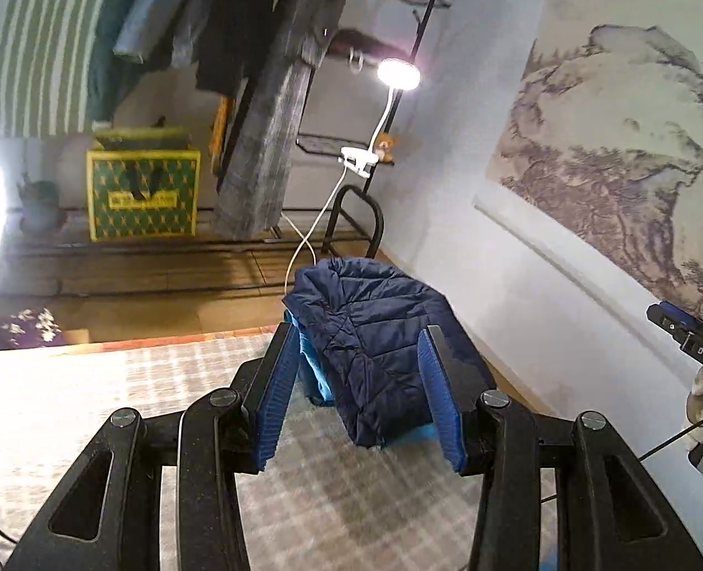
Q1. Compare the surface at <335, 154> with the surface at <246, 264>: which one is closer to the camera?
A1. the surface at <335, 154>

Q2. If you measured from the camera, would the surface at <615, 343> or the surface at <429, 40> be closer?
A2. the surface at <615, 343>

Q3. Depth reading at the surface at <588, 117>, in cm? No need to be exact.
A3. 81 cm

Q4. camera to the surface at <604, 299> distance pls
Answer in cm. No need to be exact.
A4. 87 cm

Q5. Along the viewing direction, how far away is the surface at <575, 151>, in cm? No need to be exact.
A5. 88 cm

